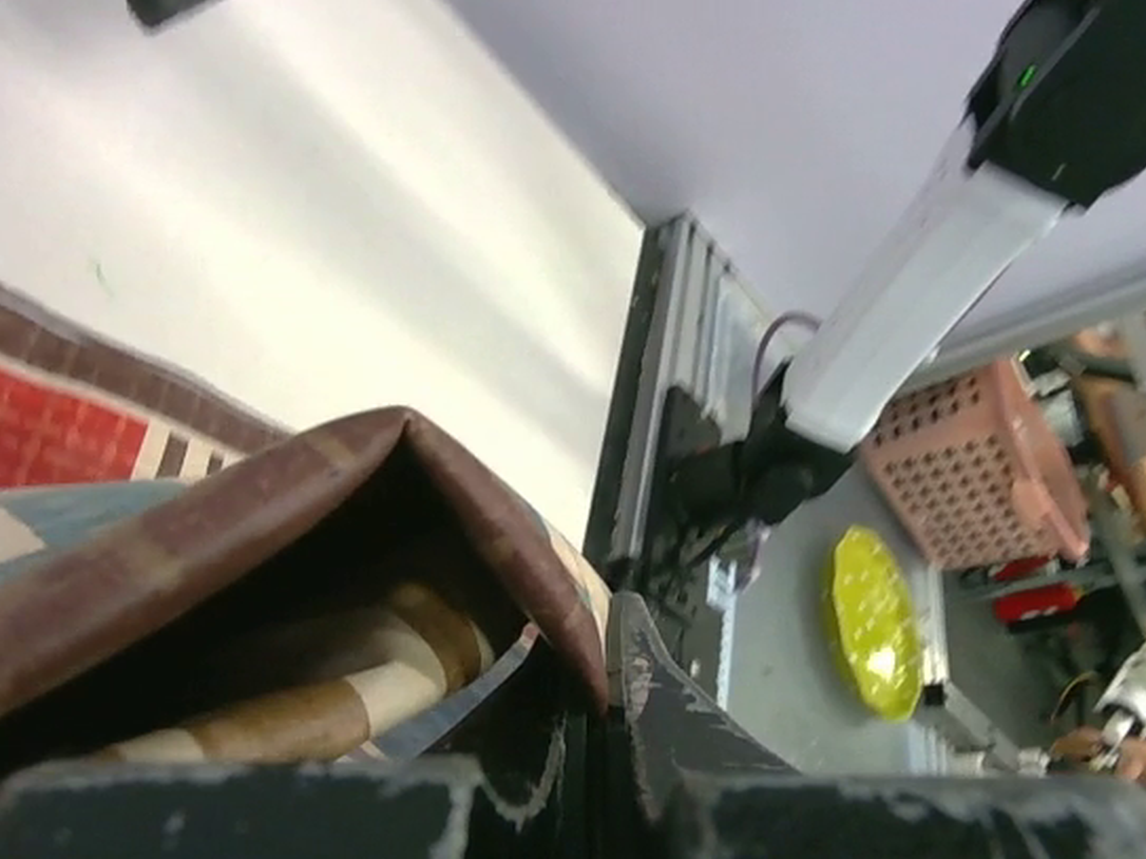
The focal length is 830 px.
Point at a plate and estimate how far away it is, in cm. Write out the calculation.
Pixel: (868, 604)
Edge pixels: (844, 537), (904, 718)
Span in pixels = √((904 − 844)² + (718 − 537)²) = 191 px
True span ≈ 19.0 cm
Depth = focal length × true span ÷ span in pixels = 830 × 19.0 ÷ 191 = 82.6 cm
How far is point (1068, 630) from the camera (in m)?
3.77
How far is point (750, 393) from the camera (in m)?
0.81
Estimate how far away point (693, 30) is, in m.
0.67
